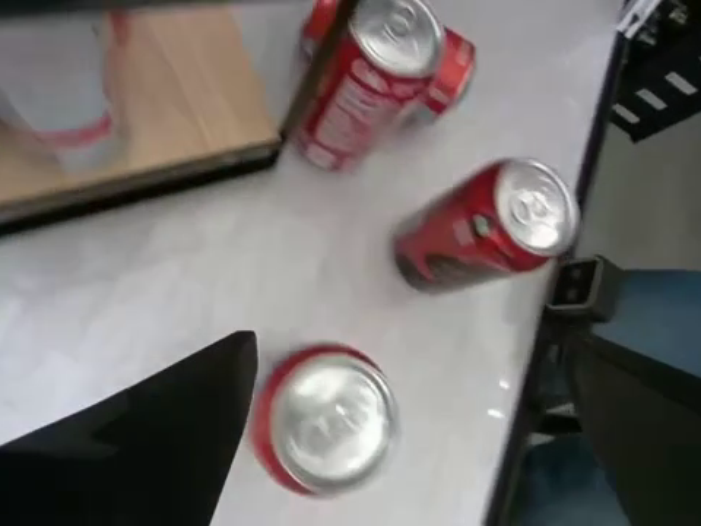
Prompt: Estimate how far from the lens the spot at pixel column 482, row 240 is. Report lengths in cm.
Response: 24.9

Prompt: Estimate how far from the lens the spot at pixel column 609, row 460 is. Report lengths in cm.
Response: 8.7

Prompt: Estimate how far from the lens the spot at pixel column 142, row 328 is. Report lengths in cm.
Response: 28.5

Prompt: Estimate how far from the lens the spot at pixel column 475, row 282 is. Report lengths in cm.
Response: 29.1

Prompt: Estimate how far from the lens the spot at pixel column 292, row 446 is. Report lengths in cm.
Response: 18.1

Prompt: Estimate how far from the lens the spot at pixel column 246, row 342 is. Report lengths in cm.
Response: 9.9

